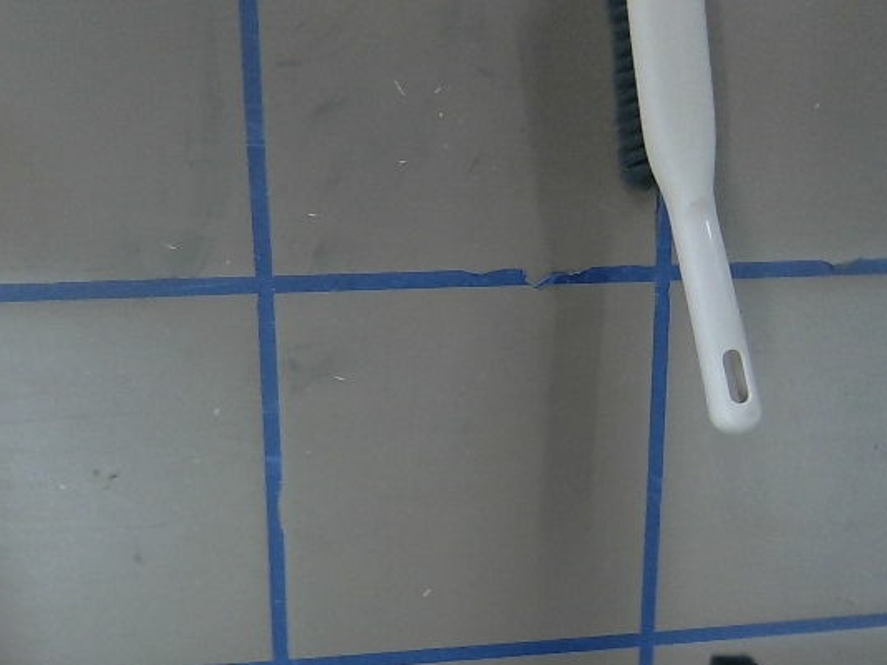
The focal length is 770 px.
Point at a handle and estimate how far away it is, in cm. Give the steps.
Location: (730, 388)
Edges: (693, 200), (738, 431)
Apparent span = √((738 - 693)² + (431 - 200)²) = 235 px
Real span ≈ 12.0 cm
Depth = focal length × real span / apparent span = 770 × 12.0 / 235 = 39.3 cm
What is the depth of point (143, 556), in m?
0.463
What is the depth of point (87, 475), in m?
0.450
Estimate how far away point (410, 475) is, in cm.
47.0
